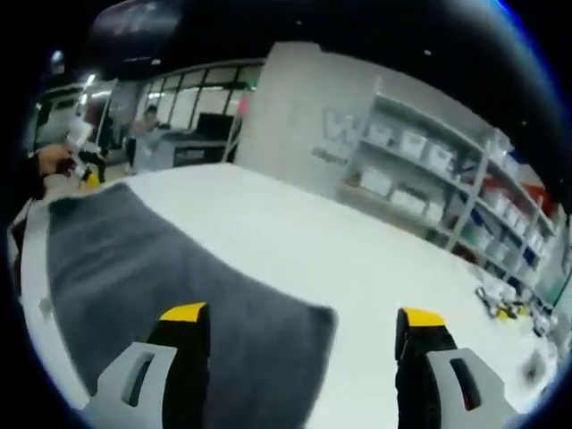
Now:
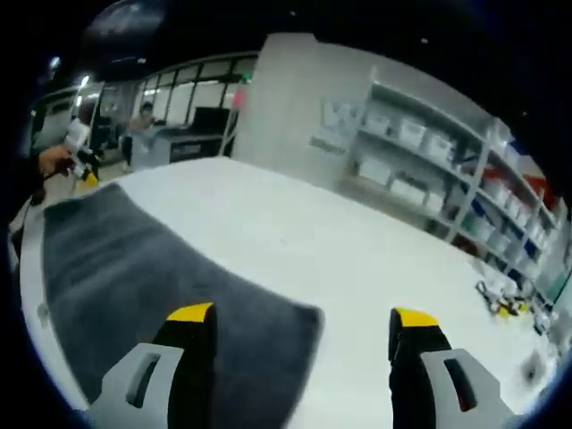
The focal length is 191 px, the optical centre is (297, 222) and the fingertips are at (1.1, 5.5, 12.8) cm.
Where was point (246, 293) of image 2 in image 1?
[260, 294]
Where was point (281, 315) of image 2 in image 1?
[295, 315]
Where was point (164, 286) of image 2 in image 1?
[175, 286]
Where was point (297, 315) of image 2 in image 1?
[311, 316]
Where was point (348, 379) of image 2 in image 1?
[360, 377]
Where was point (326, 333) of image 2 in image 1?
[339, 332]
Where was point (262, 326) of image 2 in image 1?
[277, 326]
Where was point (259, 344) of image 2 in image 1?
[276, 343]
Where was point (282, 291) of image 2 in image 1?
[295, 293]
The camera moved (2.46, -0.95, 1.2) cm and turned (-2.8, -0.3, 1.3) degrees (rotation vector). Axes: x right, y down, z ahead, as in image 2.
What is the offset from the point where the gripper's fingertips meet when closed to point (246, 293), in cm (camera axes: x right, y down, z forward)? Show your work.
Match in image 1: (260, 294)
Lens distortion: too large to triangulate
Estimated depth ≈ 27.3 cm
Right of the camera ≈ -8.0 cm
Down from the camera ≈ 10.9 cm
From the fingertips = (right, down, depth) − fingertips = (-8.0, 10.9, 27.3) − (1.1, 5.5, 12.8) = (-9.1, 5.4, 14.5) cm
If I closed now, would that point be between the fingertips? no
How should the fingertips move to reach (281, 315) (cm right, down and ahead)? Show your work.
Match in image 1: (295, 315)
Lens distortion: too large to triangulate
Estimated depth ≈ 25.3 cm
Right of the camera ≈ -2.4 cm
Down from the camera ≈ 13.5 cm
From the fingertips = (right, down, depth) − fingertips = (-2.4, 13.5, 25.3) − (1.1, 5.5, 12.8) = (-3.5, 8.0, 12.5) cm
If I closed now, would that point be between the fingertips? no
